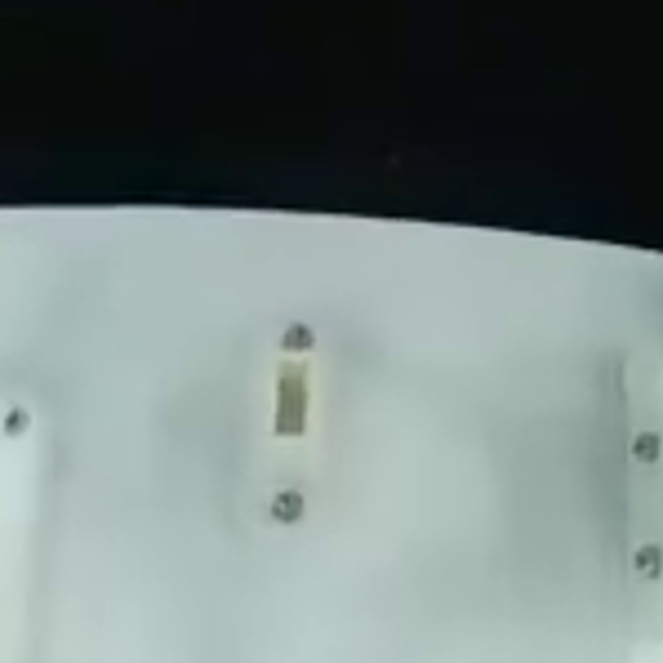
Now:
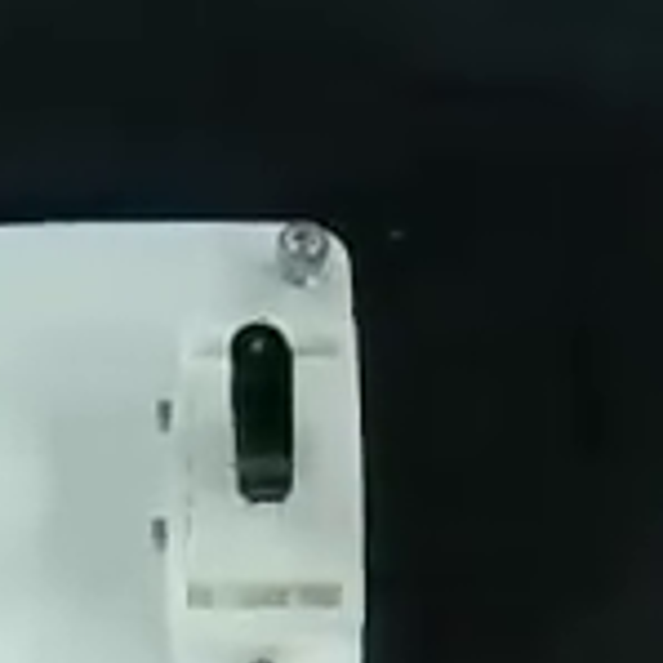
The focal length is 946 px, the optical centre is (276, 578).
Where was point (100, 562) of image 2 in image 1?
[557, 579]
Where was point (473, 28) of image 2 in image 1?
out of view
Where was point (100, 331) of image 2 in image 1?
[540, 349]
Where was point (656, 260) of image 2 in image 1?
out of view
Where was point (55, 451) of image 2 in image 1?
[509, 466]
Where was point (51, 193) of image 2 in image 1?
[459, 197]
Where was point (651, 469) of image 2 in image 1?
out of view
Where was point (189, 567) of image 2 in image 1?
out of view
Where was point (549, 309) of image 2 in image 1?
out of view
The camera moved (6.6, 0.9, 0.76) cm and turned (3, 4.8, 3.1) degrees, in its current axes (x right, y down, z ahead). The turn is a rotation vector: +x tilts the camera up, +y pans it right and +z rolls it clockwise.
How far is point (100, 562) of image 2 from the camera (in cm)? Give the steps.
In image 1: (557, 579)
Lens distortion: too large to triangulate
Depth ≈ 15.7 cm
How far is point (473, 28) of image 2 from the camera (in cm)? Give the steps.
In image 1: out of view, so can't triangulate
Depth ≈ 20.0 cm
